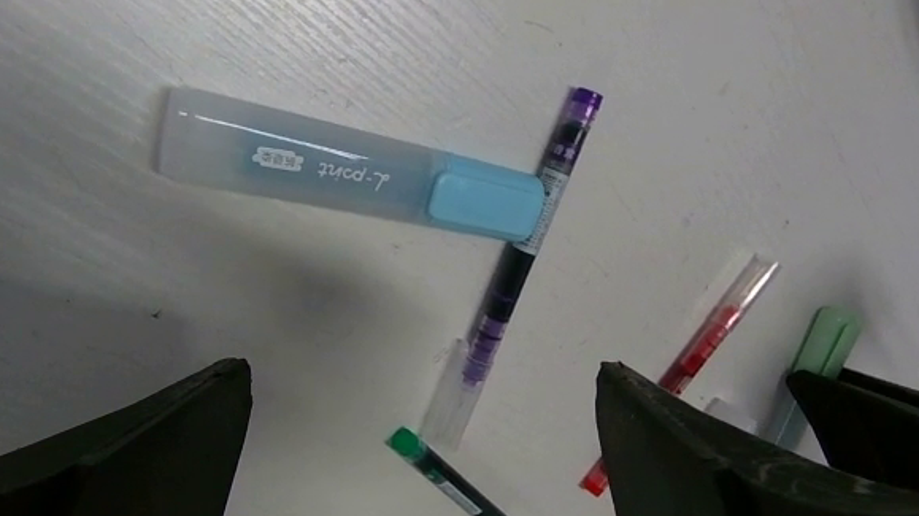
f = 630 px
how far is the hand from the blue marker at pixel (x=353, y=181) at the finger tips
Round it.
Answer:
about 2 inches
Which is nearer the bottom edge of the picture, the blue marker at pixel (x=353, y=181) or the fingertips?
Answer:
the fingertips
